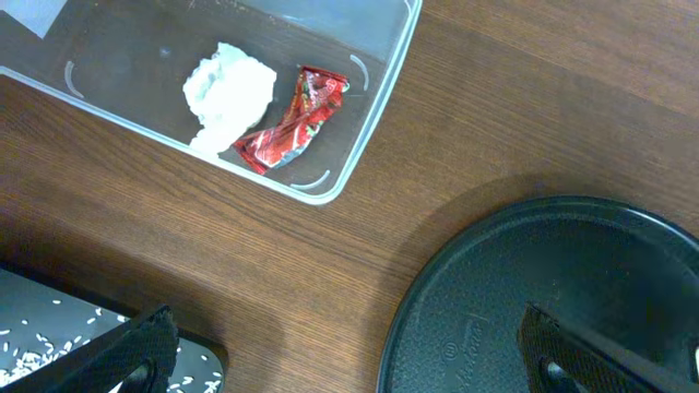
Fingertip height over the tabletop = 22 cm
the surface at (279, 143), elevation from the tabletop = 4 cm
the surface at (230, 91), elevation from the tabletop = 3 cm
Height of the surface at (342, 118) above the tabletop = 0 cm
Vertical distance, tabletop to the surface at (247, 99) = 3 cm
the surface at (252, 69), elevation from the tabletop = 3 cm
